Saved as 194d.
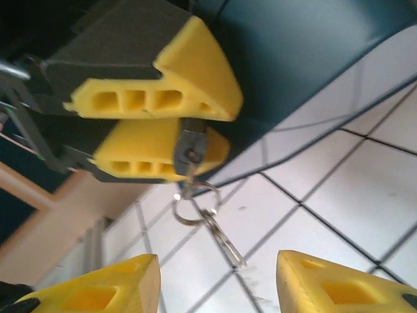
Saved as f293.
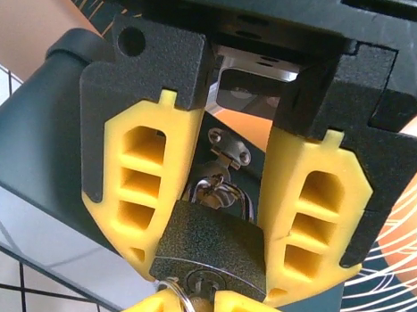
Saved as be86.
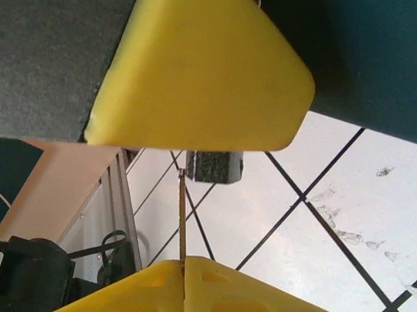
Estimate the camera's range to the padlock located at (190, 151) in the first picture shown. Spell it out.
One hundred eighteen millimetres
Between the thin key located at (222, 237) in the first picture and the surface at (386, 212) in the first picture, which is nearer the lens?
The surface at (386, 212) in the first picture
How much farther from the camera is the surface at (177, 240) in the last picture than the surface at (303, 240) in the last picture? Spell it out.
One hundred twenty-five millimetres
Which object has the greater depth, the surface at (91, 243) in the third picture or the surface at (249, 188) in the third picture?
The surface at (91, 243) in the third picture
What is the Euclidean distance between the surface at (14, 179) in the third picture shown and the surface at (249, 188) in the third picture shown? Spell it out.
Four hundred seventy-one millimetres
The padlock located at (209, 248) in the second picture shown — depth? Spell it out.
Ninety-five millimetres
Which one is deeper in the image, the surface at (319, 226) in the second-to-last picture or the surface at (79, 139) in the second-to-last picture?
The surface at (79, 139) in the second-to-last picture
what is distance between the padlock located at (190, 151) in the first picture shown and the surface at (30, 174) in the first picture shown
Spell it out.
Five hundred sixty-eight millimetres
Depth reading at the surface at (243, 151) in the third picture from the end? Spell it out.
One hundred forty-one millimetres
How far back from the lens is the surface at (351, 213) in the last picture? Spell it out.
Two hundred sixty-five millimetres
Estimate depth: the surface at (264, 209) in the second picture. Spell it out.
One hundred eight millimetres
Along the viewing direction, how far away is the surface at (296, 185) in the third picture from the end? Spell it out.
Three hundred twenty-four millimetres
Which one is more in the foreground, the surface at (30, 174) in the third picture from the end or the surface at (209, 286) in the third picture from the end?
The surface at (209, 286) in the third picture from the end
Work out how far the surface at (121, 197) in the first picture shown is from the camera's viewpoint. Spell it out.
Six hundred forty-two millimetres
